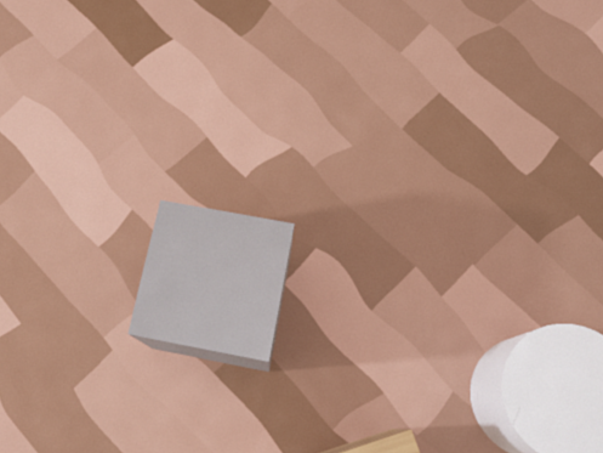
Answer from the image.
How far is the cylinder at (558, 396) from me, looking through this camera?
192 mm

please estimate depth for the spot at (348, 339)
224 mm

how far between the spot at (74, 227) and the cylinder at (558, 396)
162 mm

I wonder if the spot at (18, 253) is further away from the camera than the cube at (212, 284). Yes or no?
yes

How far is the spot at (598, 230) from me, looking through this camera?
239 mm

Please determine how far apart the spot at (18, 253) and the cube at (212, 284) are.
84 mm

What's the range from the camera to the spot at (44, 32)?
251 mm

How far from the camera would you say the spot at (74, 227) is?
231 mm

